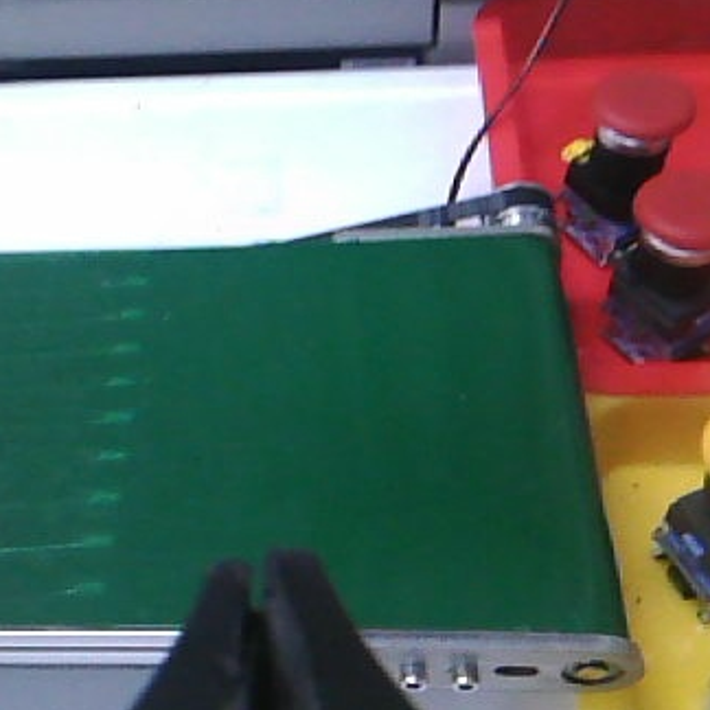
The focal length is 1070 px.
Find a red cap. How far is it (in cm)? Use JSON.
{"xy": [640, 104], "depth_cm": 39.7}
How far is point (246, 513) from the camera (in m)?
0.316
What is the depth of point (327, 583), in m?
0.109
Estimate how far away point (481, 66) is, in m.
0.498
